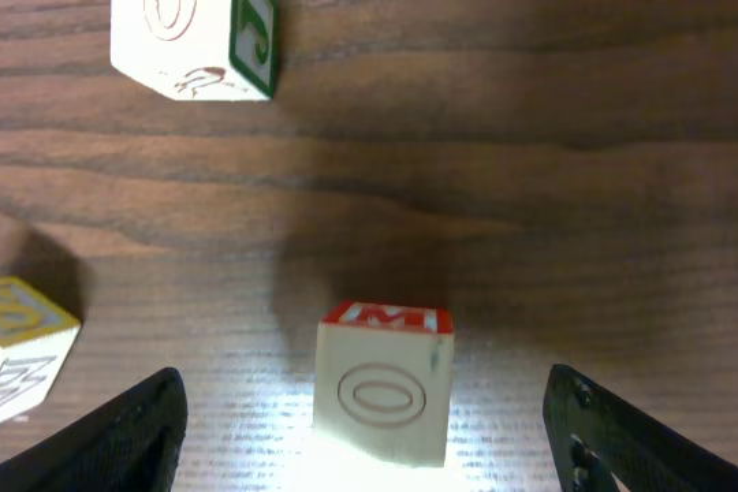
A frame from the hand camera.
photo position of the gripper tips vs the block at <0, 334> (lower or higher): Lower.
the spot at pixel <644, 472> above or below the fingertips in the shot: Below.
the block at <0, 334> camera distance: 11.8 cm.
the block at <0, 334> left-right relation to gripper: Left.
